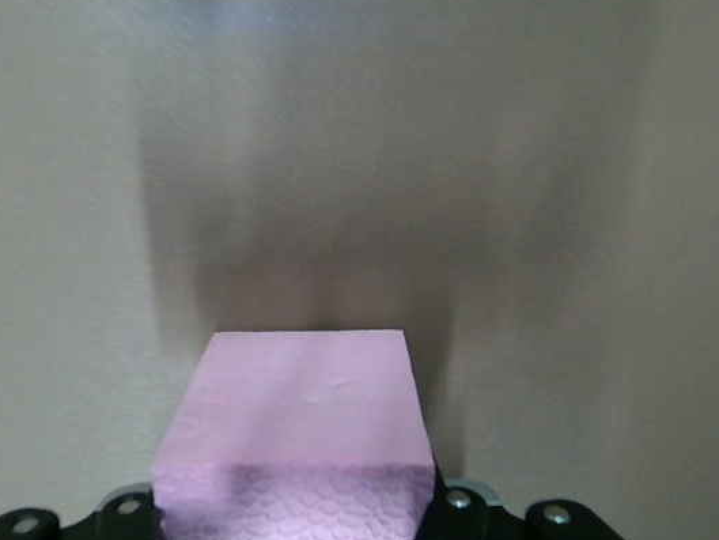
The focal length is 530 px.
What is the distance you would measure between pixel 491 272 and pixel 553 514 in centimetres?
7.7

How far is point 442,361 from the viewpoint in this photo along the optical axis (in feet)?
0.569

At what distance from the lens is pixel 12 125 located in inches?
5.53

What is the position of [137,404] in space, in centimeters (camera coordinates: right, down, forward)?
(-7.1, 4.3, 16.7)

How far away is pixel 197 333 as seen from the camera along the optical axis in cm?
16.3

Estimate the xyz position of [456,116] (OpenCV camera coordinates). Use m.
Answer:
(0.028, -0.045, 0.152)

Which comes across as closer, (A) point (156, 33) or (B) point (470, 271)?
(A) point (156, 33)

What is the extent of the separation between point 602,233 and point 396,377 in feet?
0.275

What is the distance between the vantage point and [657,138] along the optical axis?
0.160 meters

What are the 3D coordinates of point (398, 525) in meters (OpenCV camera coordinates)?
(0.008, 0.051, 0.107)

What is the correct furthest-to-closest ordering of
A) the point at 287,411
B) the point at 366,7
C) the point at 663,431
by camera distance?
1. the point at 663,431
2. the point at 366,7
3. the point at 287,411

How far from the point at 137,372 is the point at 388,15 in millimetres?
130

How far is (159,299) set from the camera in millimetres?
158

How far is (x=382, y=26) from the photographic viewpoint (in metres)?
0.143

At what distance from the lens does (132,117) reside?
14.3 centimetres

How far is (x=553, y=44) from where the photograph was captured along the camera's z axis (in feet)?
0.489

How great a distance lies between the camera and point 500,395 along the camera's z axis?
18.0 centimetres

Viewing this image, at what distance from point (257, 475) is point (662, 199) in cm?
14.5

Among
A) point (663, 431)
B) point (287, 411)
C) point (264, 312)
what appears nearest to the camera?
point (287, 411)

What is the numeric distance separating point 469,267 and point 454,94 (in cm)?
5.2

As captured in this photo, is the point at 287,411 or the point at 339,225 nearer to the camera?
the point at 287,411

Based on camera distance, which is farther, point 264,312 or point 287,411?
point 264,312

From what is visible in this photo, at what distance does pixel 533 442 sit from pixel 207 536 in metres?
0.122
